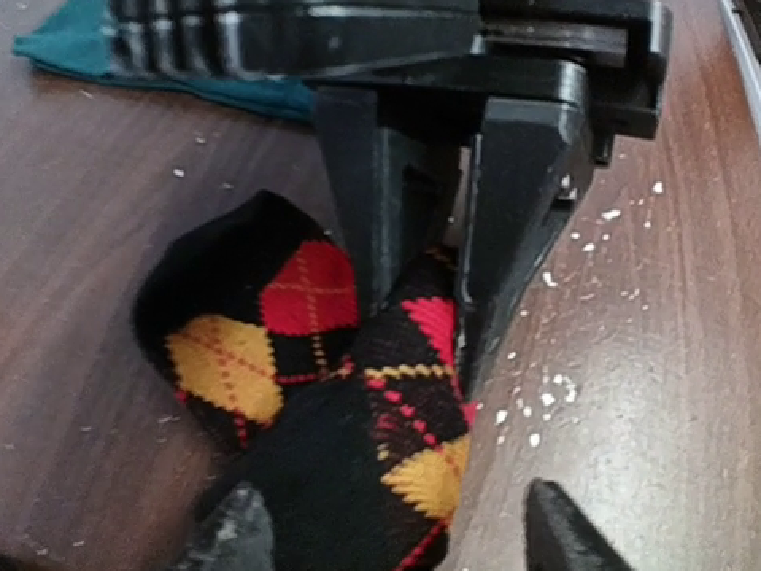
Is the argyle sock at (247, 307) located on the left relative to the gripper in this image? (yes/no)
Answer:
Yes
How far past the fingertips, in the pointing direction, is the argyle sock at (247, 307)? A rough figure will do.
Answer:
8 cm
